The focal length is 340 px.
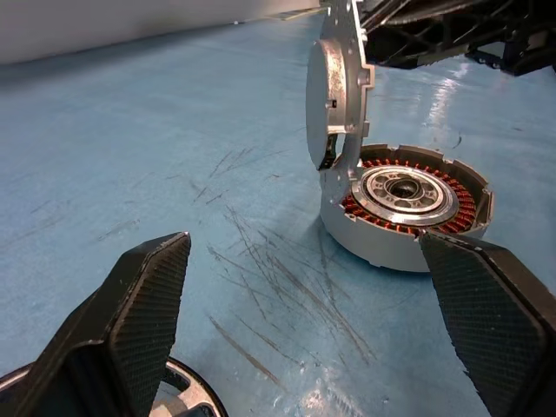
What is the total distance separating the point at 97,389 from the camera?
6.2cm

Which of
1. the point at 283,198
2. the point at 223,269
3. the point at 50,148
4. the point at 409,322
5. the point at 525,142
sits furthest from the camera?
the point at 525,142

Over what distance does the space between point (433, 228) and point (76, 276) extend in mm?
177

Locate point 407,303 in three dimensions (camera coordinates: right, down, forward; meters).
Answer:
(0.061, 0.043, 0.163)

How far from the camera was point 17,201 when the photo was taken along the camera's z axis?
0.22 metres

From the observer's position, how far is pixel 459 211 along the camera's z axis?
16.1cm

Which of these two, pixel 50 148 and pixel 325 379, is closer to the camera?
pixel 325 379

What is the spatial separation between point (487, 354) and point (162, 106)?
360 millimetres

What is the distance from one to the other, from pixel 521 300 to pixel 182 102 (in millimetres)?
367

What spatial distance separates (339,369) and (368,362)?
0.01 meters

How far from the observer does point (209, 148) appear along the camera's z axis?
285 millimetres

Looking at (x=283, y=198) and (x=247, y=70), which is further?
(x=247, y=70)

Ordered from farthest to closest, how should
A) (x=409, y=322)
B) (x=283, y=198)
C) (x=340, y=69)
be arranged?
(x=283, y=198), (x=409, y=322), (x=340, y=69)

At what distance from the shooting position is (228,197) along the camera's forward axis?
0.23 metres

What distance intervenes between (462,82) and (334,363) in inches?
18.06

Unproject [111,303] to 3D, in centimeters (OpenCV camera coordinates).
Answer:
(-3.3, 1.8, 6.7)

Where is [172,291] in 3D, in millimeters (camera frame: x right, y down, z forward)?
(-28, 21, 90)

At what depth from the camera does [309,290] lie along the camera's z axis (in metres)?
0.17

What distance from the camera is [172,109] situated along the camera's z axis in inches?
13.79

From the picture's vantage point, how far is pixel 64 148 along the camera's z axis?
0.28 metres

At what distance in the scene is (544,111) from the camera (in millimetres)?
382

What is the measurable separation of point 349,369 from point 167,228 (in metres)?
0.13

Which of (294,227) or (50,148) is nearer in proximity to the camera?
(294,227)
